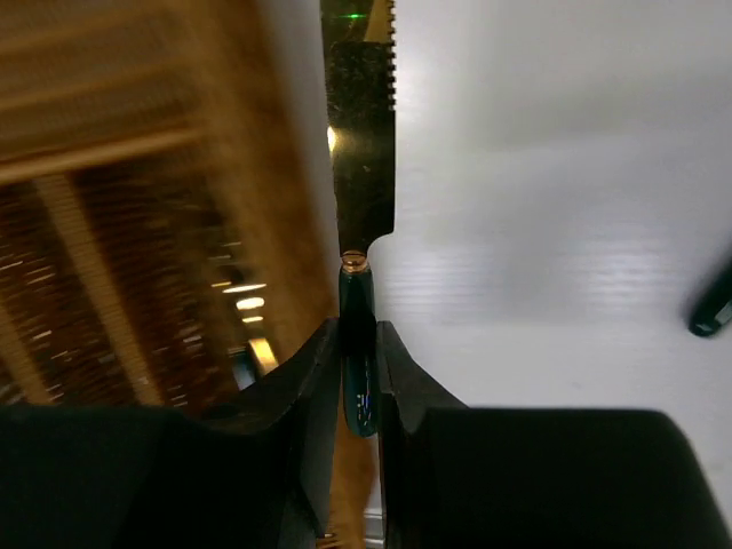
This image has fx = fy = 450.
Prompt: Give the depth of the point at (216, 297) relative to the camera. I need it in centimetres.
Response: 26.8

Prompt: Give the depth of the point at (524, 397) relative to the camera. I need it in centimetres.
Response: 25.6

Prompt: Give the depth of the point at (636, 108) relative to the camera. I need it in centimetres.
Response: 18.3

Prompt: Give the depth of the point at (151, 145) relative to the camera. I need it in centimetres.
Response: 18.0

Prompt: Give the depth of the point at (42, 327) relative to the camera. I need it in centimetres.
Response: 27.0

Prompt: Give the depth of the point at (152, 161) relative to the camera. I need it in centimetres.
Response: 23.7

